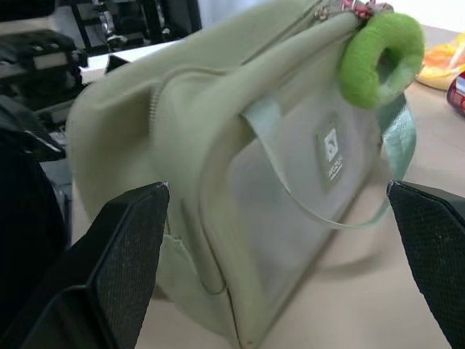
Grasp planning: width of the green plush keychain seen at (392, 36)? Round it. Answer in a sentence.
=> The width across the green plush keychain seen at (392, 36) works out to 6 cm.
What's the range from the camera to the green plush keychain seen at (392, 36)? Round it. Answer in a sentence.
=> The green plush keychain seen at (392, 36) appears at a camera distance of 19 cm.
